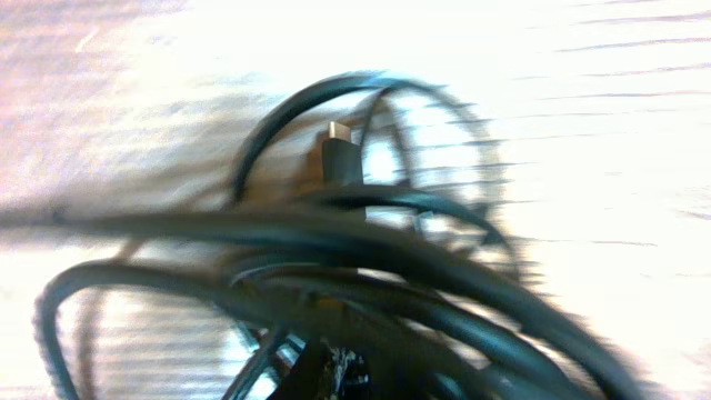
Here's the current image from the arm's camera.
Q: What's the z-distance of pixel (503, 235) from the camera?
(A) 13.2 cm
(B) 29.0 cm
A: A
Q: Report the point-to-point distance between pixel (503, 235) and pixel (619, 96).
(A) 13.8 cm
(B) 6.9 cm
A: B
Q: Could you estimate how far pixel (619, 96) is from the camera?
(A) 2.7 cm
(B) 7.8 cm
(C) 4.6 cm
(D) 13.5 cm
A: D
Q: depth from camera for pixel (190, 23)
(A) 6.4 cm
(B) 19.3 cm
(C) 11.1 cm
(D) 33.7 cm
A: C
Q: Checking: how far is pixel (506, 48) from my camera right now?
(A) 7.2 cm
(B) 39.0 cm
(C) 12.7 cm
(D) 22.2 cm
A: C
